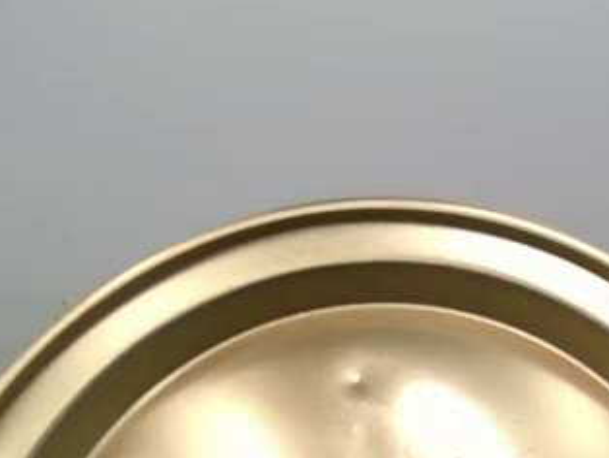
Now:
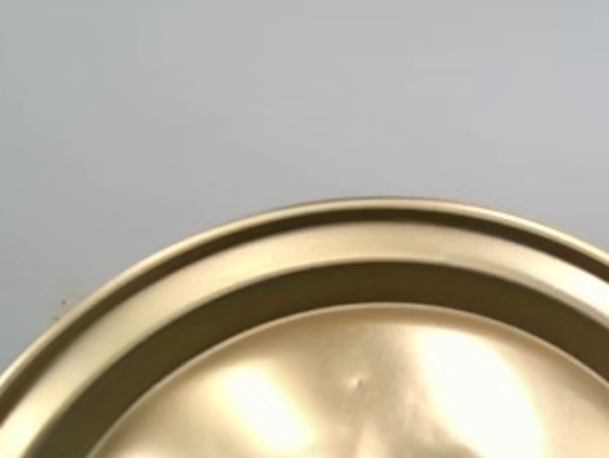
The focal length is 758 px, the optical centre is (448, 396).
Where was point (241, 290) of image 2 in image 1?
moved
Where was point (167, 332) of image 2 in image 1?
moved
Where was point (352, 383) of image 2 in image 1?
moved
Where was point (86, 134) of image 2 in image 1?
out of view
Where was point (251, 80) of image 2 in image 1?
out of view
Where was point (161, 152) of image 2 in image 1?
out of view
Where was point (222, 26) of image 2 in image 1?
out of view
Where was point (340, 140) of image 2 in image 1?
out of view
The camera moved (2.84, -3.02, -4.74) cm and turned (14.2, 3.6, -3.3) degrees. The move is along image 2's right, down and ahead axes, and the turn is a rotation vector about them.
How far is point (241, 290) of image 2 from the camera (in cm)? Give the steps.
Match in image 1: it moved, so can't triangulate
Estimated depth ≈ 15.0 cm
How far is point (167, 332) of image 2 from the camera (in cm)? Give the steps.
Match in image 1: it moved, so can't triangulate
Estimated depth ≈ 14.9 cm
